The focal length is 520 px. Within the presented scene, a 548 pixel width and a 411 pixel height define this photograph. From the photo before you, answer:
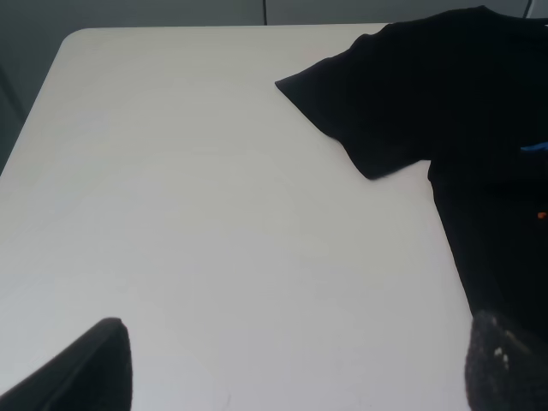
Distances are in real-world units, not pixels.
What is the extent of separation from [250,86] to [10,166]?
0.235 m

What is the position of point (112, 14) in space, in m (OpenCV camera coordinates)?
(-0.199, -0.233, 0.628)

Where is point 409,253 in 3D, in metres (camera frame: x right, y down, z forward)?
(0.101, 0.034, 0.401)

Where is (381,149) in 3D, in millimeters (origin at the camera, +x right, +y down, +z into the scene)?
(94, -54, 475)

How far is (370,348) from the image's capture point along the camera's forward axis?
13.67 inches

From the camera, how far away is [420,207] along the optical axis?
16.98 inches

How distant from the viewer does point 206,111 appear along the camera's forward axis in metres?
0.507

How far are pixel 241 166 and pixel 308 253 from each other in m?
0.111

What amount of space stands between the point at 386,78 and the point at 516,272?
0.249 meters

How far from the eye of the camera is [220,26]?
25.64 inches

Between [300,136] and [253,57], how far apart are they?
13.3cm

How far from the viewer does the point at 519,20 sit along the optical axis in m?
0.607

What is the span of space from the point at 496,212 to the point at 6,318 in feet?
1.216

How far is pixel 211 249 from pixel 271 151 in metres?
0.120

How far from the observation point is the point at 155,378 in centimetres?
33.3

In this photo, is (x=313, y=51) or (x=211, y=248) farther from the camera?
(x=313, y=51)

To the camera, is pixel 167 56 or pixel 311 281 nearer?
pixel 311 281

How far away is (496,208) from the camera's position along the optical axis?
41.6 centimetres

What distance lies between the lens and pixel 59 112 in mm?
501

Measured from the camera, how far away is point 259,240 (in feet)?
1.338

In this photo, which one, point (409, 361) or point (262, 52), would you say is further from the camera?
point (262, 52)
